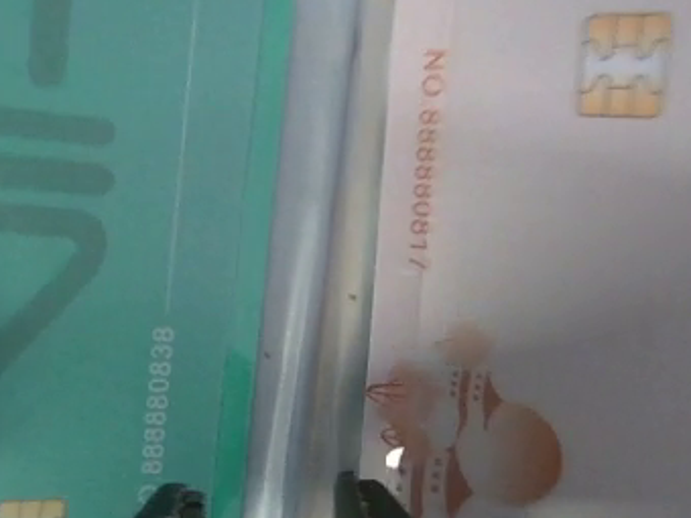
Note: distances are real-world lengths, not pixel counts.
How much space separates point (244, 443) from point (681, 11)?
74mm

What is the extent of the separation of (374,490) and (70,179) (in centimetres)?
5.1

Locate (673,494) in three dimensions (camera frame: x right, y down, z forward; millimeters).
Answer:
(35, 26, 90)

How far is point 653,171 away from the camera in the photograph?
89 mm

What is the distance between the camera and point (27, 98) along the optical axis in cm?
9.1

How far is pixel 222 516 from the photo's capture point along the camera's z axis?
10.7 centimetres

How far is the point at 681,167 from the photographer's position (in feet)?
0.288

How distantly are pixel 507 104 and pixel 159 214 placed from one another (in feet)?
0.145

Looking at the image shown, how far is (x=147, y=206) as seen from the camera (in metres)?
0.098

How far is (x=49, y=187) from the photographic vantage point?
3.66 inches

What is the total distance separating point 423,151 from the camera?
9.8 cm

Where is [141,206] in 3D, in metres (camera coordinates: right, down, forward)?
(-0.026, -0.007, 0.098)

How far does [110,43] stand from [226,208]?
0.025 m

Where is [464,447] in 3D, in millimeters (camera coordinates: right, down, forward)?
(14, 23, 98)

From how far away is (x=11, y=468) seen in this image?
0.096m

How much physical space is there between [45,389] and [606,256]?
0.224 feet

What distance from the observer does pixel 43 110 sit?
9.2 cm

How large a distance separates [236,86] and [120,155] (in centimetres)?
1.7
